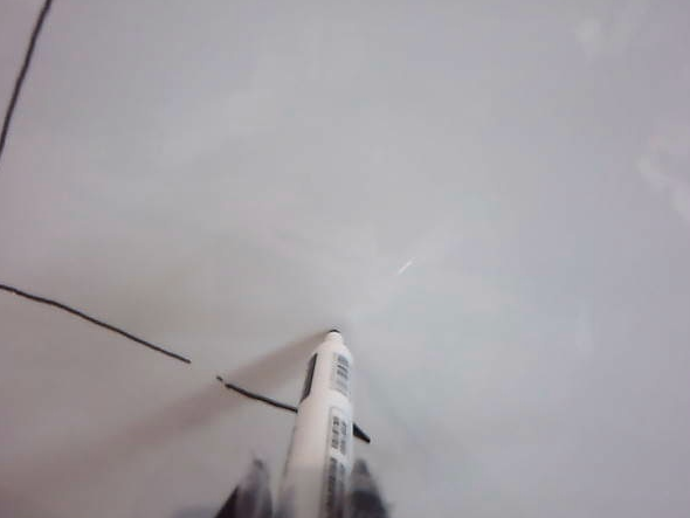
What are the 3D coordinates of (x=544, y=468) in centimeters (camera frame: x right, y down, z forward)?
(7.1, 7.5, 18.9)

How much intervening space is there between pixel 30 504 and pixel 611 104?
32.5cm

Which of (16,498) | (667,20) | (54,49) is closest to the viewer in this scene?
(667,20)

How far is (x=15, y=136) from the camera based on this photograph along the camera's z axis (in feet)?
0.711

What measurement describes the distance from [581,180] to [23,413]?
0.270 meters

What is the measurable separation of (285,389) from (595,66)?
157 millimetres

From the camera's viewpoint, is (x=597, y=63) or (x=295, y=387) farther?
(x=295, y=387)

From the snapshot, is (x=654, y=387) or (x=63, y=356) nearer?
(x=654, y=387)

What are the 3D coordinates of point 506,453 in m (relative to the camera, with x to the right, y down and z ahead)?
(0.059, 0.070, 0.191)

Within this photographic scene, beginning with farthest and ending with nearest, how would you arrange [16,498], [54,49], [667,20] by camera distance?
[16,498] → [54,49] → [667,20]

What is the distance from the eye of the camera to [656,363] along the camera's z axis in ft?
0.542

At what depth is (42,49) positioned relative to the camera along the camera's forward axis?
0.202 m

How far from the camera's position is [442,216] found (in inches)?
6.78

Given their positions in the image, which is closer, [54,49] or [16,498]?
[54,49]

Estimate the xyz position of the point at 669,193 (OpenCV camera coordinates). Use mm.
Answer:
(92, -19, 150)

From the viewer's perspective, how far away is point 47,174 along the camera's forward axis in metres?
0.218

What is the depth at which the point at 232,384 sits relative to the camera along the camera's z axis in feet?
0.727

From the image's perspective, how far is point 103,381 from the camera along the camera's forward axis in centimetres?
24.3

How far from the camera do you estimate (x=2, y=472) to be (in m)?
0.282

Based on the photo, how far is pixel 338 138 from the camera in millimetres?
176

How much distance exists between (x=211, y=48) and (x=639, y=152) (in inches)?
5.49

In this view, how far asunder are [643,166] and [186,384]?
18.9cm

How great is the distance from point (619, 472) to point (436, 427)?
0.207ft
